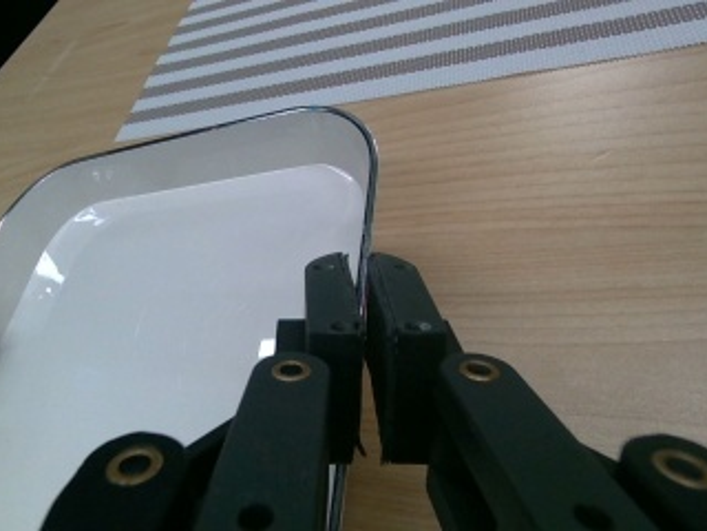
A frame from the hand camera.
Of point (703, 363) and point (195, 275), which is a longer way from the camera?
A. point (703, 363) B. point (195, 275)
B
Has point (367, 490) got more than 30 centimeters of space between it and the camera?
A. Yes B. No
B
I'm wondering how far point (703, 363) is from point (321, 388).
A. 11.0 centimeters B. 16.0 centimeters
A
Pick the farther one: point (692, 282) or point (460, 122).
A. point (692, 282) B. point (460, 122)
B
